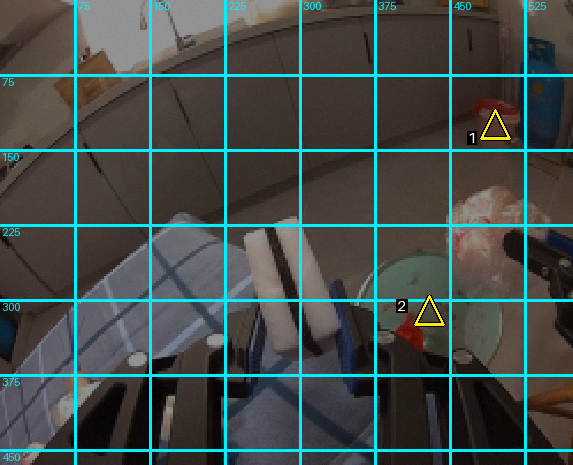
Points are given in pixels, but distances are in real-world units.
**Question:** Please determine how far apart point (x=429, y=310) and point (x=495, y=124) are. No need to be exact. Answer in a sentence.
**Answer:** The distance separating point (x=429, y=310) and point (x=495, y=124) is roughly 43 inches.

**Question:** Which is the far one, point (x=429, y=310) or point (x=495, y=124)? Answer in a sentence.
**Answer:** Checking point (x=429, y=310) against point (x=495, y=124), the farther from the camera turns out to be point (x=495, y=124).

